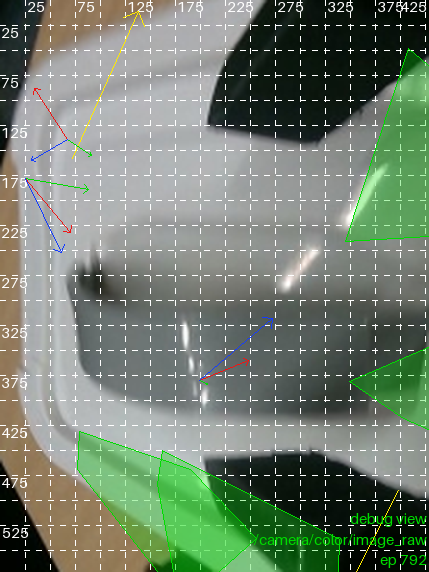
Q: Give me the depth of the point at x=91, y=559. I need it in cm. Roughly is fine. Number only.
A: 44
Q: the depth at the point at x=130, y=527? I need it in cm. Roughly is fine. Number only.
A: 40
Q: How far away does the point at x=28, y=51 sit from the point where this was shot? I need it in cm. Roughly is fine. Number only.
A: 165
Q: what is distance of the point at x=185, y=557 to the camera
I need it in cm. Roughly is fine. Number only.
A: 25
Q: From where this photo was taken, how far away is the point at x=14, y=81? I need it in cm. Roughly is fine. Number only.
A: 172
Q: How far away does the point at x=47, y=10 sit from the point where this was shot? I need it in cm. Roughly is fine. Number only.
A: 44
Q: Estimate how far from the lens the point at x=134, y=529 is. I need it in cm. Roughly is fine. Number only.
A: 39
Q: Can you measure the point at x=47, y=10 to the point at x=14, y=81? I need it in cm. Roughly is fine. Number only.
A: 144
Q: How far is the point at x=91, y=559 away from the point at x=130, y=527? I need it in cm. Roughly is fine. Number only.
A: 8
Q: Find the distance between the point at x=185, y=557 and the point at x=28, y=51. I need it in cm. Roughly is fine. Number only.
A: 174
